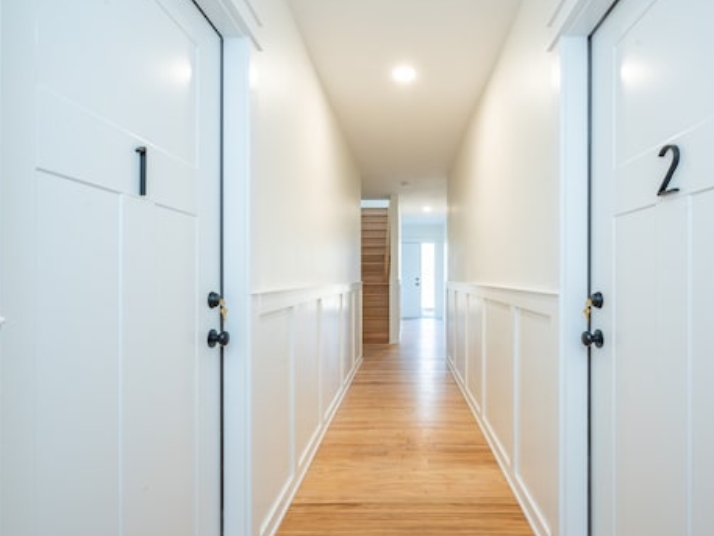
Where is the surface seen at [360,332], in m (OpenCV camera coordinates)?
(0.06, 0.73, 5.36)

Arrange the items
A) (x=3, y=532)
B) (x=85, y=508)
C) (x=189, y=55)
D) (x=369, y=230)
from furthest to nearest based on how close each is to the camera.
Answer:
(x=369, y=230) > (x=189, y=55) > (x=85, y=508) > (x=3, y=532)

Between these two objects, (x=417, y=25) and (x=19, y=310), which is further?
(x=417, y=25)

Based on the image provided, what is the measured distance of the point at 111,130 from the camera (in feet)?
3.39

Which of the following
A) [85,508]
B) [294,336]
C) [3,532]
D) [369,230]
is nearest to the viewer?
[3,532]

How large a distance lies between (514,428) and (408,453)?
72cm

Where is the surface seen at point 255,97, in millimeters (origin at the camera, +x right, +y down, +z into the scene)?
(-340, -583, 1684)

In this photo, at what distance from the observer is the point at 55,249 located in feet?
2.91

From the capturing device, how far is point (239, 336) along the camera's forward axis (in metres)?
1.59

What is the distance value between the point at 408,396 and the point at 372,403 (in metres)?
0.37

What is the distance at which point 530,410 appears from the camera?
1873 millimetres

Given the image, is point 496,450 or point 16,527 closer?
point 16,527

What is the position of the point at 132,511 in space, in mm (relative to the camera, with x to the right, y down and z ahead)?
(-495, 544, 1104)

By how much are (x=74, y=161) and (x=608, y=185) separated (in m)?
1.34

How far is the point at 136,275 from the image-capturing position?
1.14 m

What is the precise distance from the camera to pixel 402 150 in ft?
15.0

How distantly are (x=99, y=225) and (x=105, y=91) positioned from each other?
271 mm

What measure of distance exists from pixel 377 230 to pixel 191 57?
603cm

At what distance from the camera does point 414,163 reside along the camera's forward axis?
5.02m

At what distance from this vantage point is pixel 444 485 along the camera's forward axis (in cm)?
219

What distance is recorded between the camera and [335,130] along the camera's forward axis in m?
3.62

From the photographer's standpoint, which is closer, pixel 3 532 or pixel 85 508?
pixel 3 532

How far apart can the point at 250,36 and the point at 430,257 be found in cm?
1025
